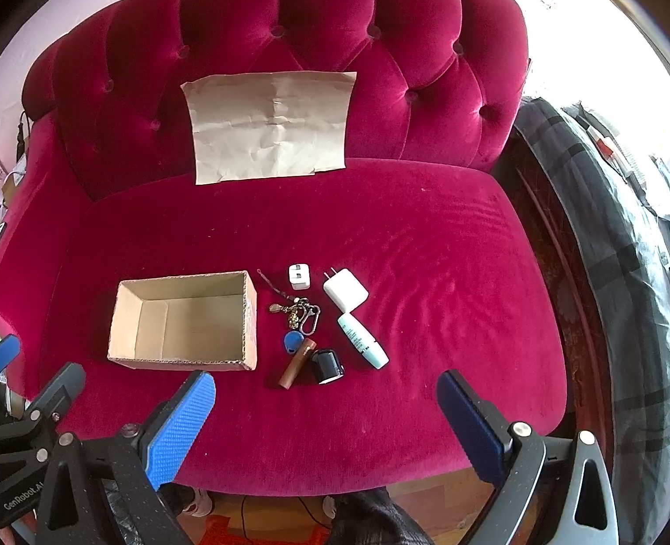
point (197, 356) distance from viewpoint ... 13.0 in
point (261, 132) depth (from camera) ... 18.2 in
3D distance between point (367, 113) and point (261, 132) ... 8.2 in
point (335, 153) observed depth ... 20.0 in
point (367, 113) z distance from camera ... 18.3 in
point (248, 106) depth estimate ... 16.2 in
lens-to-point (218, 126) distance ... 17.1 in
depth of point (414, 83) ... 16.5 in
